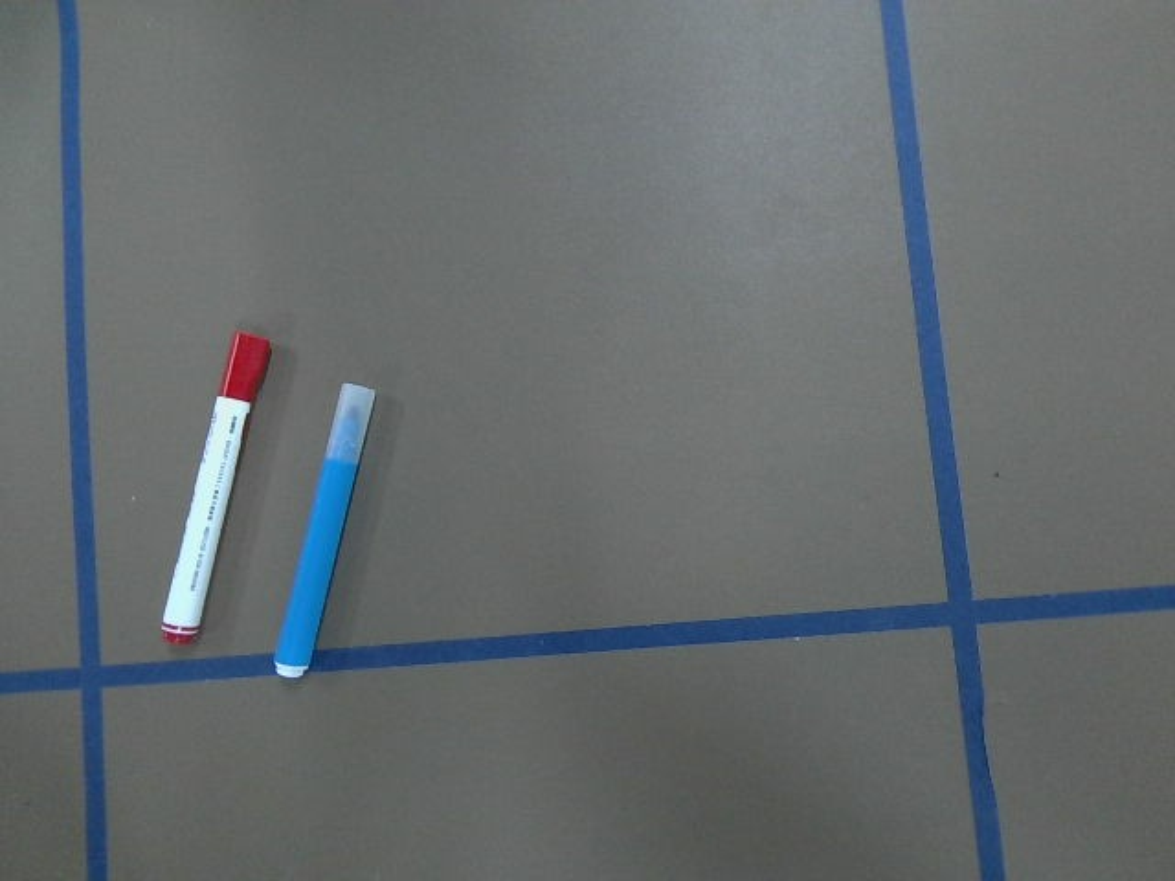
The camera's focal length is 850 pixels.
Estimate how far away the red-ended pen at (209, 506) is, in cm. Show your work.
Actual span ≈ 14.1 cm
Endpoints: (175, 640), (253, 336)
Span in the image = √((253 - 175)² + (640 - 336)²) = 314 px
Distance from the camera = focal length × actual span / span in the image = 850 × 14.1 / 314 = 38.2 cm
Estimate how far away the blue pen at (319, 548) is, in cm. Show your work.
Actual span ≈ 13.2 cm
Endpoints: (288, 675), (360, 387)
Span in the image = √((360 - 288)² + (675 - 387)²) = 297 px
Distance from the camera = focal length × actual span / span in the image = 850 × 13.2 / 297 = 37.8 cm
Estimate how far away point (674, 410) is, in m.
0.379
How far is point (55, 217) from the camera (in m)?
0.418
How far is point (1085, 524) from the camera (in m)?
0.357
